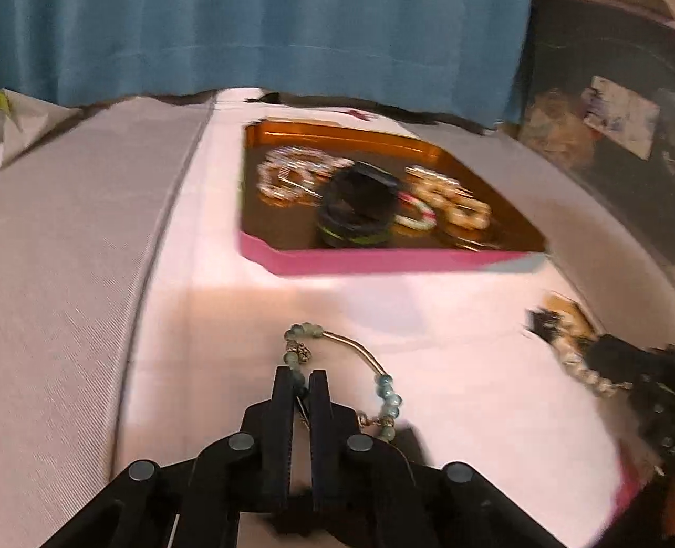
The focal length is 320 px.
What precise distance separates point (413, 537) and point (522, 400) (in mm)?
123

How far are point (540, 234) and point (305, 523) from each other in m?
0.277

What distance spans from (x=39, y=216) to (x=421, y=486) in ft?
1.055

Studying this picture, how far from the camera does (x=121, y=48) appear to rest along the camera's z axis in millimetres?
376

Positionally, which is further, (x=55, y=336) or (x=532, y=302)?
(x=532, y=302)

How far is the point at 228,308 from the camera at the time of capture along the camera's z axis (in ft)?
0.499

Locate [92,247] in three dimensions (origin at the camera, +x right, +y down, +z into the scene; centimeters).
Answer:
(-16.1, -2.1, 17.0)

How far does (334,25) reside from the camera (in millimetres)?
415

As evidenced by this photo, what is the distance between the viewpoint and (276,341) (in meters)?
0.143

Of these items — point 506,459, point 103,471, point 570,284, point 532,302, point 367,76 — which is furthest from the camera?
point 367,76

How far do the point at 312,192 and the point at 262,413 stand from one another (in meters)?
0.197

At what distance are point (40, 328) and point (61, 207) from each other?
5.82 inches

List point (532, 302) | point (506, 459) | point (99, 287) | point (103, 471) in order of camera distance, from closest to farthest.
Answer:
point (103, 471), point (506, 459), point (99, 287), point (532, 302)

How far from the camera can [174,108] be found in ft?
1.454

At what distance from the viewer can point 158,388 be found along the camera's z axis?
0.113 meters

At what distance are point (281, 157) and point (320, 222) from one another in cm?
13.1

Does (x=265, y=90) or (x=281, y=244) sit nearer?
(x=281, y=244)

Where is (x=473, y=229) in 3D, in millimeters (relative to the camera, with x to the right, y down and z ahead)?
(115, -38, 256)

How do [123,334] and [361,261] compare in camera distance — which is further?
[361,261]

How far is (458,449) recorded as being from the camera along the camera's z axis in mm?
115

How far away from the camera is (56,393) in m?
0.095

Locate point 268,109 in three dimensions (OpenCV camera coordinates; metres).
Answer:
(-0.106, -0.273, 0.477)

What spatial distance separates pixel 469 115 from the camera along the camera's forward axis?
59.2 centimetres
